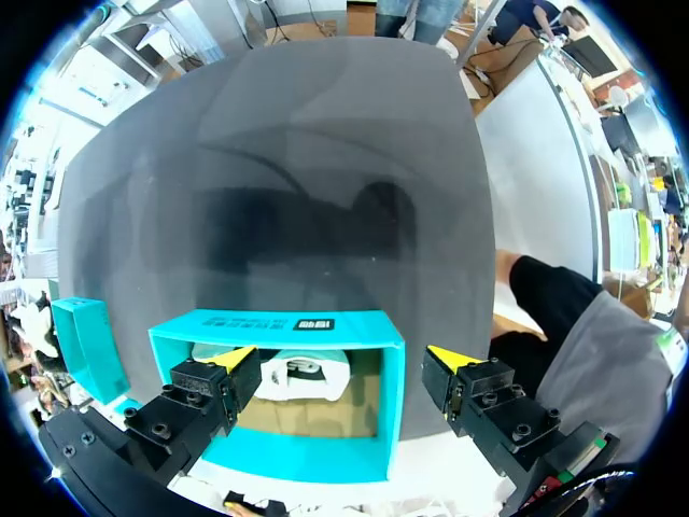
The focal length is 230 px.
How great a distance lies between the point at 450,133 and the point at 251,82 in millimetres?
445

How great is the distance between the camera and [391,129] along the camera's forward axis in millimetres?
366

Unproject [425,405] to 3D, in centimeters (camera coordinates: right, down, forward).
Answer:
(17.5, 30.1, 39.3)

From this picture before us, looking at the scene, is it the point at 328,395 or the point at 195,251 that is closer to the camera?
the point at 328,395

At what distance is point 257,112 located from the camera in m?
0.36

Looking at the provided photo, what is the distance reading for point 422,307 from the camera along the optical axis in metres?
0.38

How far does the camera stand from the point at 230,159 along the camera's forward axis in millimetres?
370

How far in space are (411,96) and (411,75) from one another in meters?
0.07

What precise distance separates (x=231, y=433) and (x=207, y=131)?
2.188 feet

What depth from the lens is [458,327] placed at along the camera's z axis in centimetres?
38.4

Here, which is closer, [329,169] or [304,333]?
[304,333]

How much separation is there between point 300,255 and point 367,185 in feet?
0.54

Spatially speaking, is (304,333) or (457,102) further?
(457,102)

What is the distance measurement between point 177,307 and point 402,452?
2.031 feet

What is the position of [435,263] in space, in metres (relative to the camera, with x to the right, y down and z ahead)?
(0.162, 0.000, 0.379)

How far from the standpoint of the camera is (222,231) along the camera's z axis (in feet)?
1.24

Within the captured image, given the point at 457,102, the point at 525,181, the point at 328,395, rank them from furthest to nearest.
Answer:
the point at 525,181 > the point at 457,102 > the point at 328,395

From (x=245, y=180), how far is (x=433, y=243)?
356 mm

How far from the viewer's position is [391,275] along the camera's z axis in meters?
0.38

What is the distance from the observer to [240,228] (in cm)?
37.6

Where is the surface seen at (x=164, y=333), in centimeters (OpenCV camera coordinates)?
(-26.1, 10.2, 24.5)

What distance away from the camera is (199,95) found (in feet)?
1.18

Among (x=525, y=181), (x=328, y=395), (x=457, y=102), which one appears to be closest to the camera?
(x=328, y=395)
